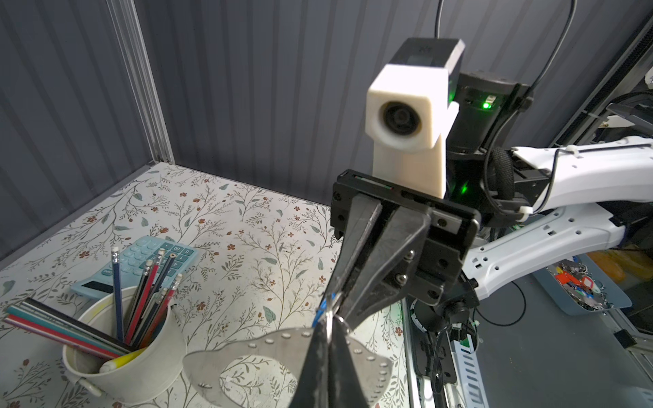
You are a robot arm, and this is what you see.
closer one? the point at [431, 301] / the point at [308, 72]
The point at [431, 301].
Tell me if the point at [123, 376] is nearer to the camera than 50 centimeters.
Yep.
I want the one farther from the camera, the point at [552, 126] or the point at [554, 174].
The point at [552, 126].
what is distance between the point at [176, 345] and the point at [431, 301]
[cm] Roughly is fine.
33 centimeters.
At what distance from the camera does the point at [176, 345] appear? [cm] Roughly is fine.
31 centimeters.
